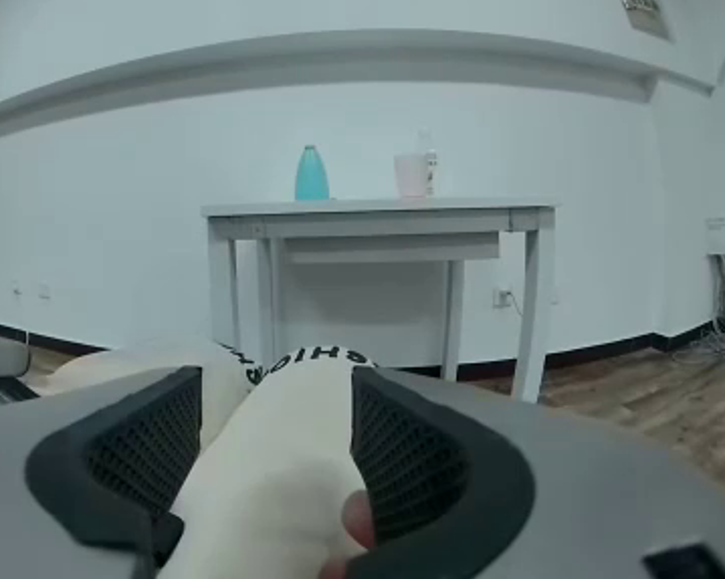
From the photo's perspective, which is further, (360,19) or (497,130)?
(497,130)

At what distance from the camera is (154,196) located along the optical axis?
1.099m

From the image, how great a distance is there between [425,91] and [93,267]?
1772 mm

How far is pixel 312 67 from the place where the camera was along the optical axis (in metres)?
1.051

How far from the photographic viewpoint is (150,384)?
3.19 inches

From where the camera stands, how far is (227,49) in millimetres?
911

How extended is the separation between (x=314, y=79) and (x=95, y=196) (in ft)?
3.955

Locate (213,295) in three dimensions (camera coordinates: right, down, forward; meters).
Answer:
(-0.323, 0.023, 0.621)

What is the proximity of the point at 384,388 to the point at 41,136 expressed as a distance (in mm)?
2103

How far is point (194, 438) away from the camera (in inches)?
3.97

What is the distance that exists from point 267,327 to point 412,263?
624 millimetres

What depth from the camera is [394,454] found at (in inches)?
3.92

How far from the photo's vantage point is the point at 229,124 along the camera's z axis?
42.01 inches

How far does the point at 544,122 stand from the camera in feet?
3.925

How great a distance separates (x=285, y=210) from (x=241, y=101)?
0.856 metres

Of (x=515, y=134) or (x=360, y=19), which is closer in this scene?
(x=360, y=19)

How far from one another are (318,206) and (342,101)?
2.571ft

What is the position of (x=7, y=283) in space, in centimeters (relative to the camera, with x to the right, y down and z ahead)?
(-213.5, 10.6, 109.7)

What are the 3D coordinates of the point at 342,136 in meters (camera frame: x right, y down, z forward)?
(-0.059, -0.611, 1.130)

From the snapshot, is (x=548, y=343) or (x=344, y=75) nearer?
(x=344, y=75)

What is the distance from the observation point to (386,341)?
1304mm
